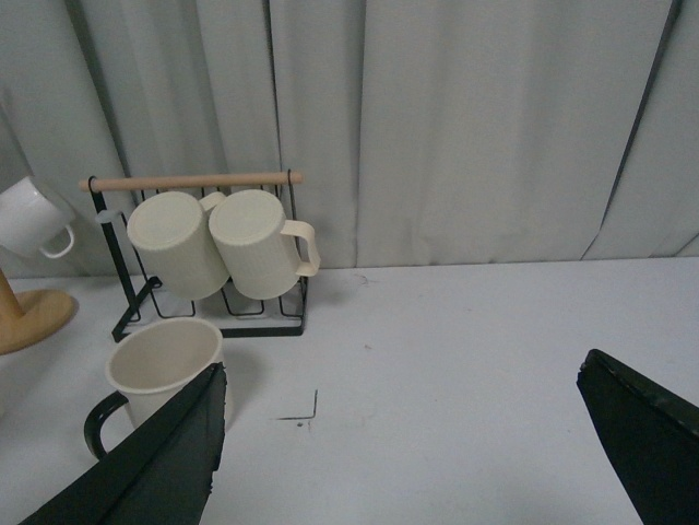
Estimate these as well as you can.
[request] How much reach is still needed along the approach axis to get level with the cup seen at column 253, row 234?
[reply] approx. 11.7 in
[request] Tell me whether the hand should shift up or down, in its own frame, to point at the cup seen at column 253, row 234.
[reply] down
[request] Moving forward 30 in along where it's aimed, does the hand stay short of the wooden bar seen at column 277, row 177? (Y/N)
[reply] N
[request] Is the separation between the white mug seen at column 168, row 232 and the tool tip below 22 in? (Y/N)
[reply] Y
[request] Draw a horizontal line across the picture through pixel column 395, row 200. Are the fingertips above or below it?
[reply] below
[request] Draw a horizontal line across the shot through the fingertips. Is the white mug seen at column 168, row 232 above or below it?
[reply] above
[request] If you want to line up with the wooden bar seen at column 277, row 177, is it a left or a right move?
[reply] left
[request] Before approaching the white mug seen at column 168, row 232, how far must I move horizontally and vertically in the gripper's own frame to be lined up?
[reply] left by 7.2 in, then down by 4.3 in
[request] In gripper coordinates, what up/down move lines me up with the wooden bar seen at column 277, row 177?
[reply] down by 3.3 in
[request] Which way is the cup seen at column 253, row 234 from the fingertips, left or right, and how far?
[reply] left by 3.9 in
